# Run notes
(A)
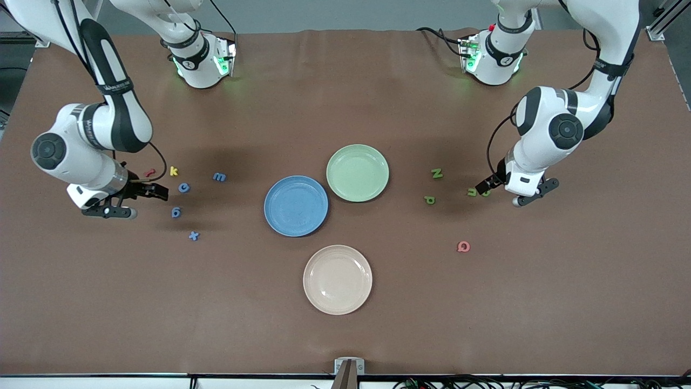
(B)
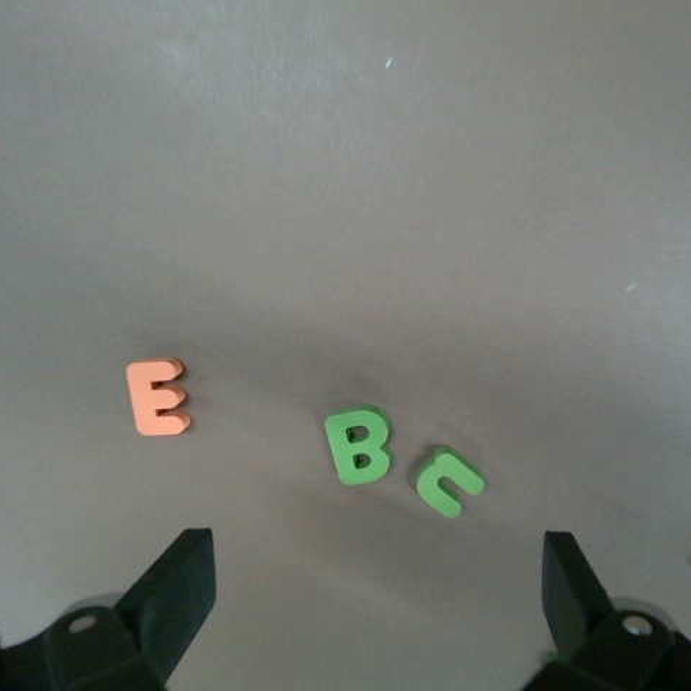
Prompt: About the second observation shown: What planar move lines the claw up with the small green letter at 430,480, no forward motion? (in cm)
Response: right 1.8, up 0.2

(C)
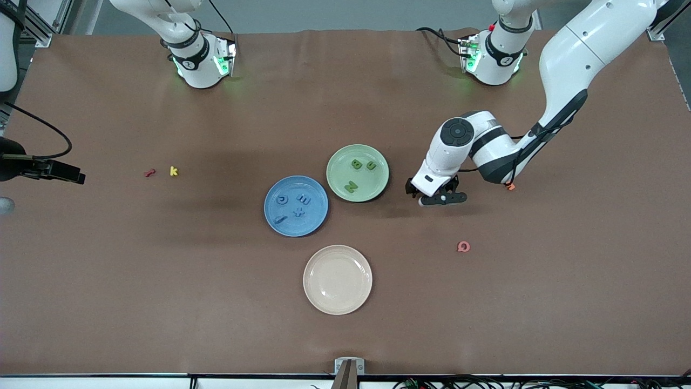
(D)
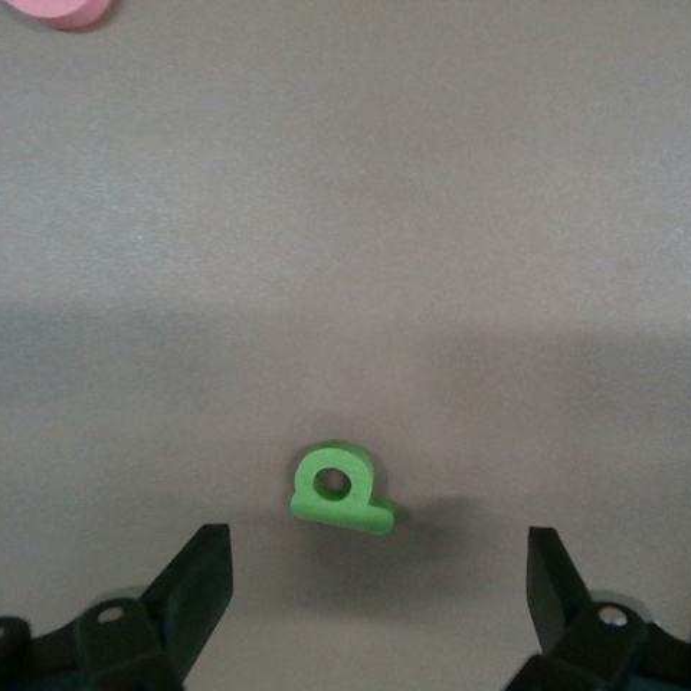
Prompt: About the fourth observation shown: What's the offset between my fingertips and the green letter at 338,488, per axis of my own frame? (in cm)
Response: left 1.4, up 1.7, forward 1.6

